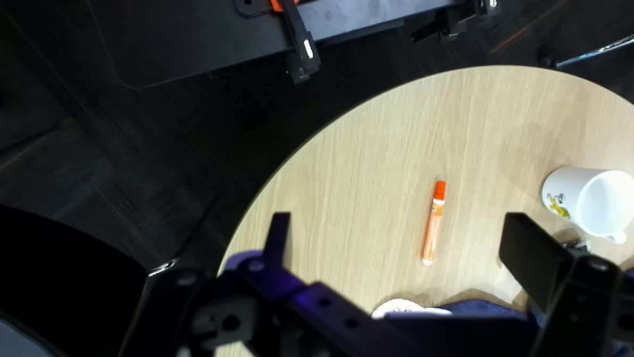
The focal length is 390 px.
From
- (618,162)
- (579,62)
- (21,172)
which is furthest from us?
(579,62)

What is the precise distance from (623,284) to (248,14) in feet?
1.318

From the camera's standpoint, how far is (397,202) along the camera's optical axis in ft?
1.918

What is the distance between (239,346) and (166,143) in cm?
82.0

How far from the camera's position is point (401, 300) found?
616 millimetres

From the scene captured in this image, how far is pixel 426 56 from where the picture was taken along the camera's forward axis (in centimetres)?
128.0

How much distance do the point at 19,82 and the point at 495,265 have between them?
4.388 feet

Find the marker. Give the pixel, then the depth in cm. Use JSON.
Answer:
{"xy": [434, 223], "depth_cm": 58.6}

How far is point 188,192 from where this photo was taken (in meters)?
1.277

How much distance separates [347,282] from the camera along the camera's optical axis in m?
0.602

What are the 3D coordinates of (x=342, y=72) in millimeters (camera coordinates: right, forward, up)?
(83, 1258, 340)

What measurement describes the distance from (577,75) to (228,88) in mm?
1187

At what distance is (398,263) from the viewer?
60.6cm

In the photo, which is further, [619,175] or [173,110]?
[173,110]

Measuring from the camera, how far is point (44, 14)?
112.5cm

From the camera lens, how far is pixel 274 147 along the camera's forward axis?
128.1 centimetres

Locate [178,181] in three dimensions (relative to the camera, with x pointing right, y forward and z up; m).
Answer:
(-0.449, 1.265, -0.009)

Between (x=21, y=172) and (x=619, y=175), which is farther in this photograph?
(x=21, y=172)
